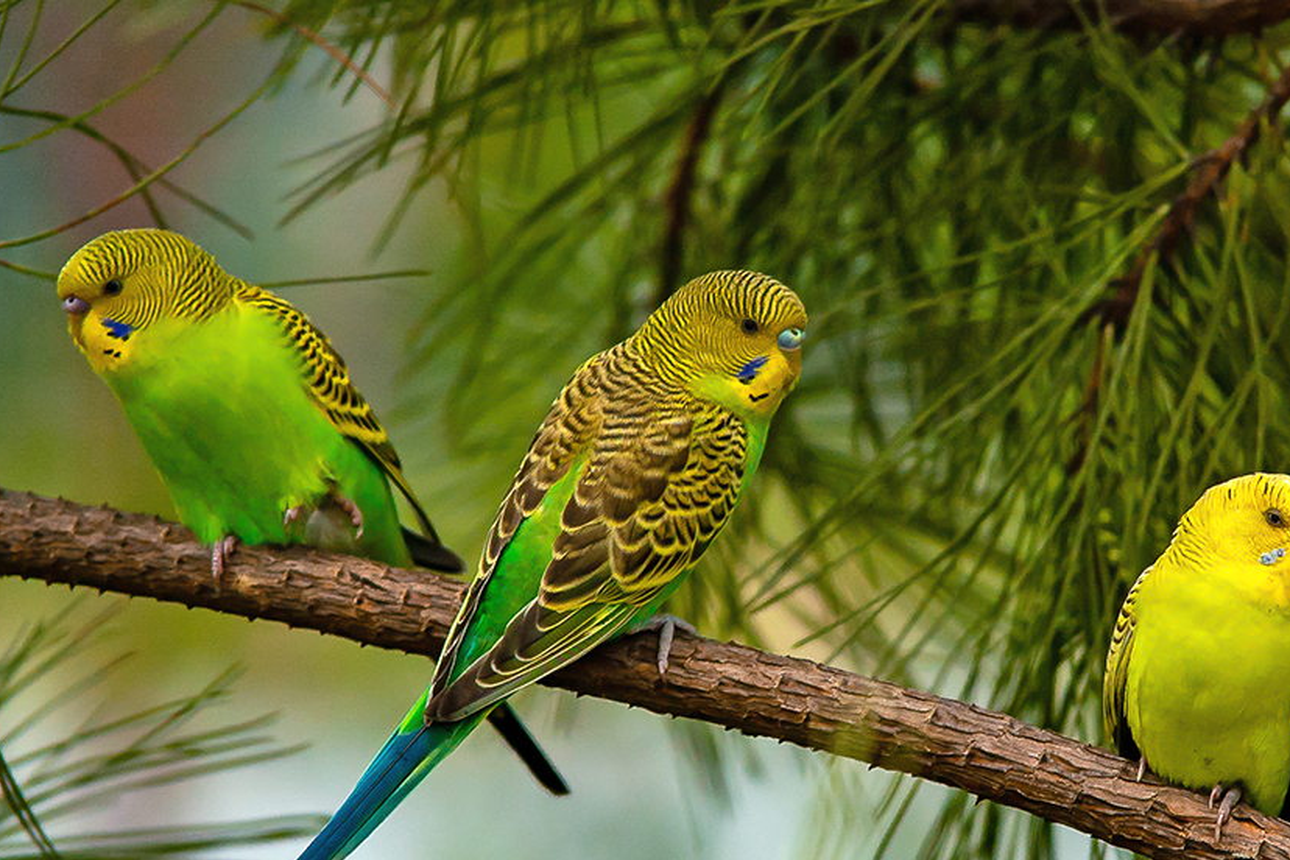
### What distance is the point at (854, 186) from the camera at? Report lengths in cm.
about 61.6 centimeters

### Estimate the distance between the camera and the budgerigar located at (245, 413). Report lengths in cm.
about 51.5 centimeters

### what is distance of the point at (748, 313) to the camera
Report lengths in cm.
about 48.4 centimeters

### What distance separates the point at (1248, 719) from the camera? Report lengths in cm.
about 48.6 centimeters

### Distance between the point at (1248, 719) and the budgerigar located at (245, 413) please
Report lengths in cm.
about 26.3 centimeters

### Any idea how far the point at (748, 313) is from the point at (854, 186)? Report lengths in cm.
about 14.4 centimeters

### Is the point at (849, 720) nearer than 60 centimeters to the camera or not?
yes

